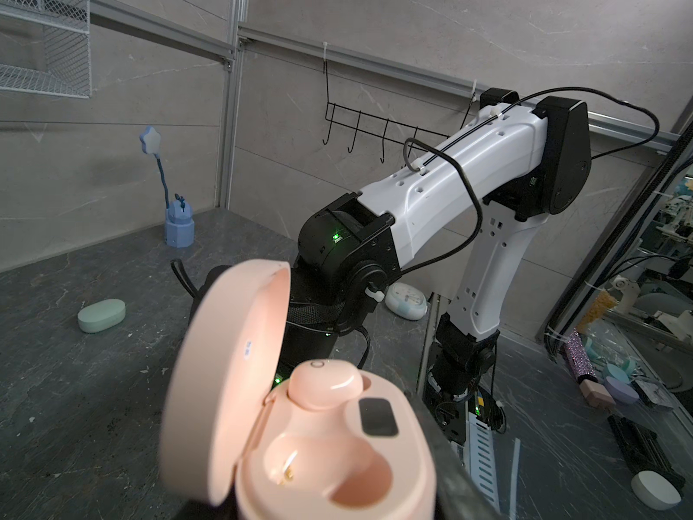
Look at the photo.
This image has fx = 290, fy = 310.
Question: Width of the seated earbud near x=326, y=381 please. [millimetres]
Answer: 14

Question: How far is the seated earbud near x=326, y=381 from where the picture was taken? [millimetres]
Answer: 80

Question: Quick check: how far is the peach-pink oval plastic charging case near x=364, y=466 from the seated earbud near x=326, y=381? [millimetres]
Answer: 23

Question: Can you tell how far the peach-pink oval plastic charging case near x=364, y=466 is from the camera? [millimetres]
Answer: 60

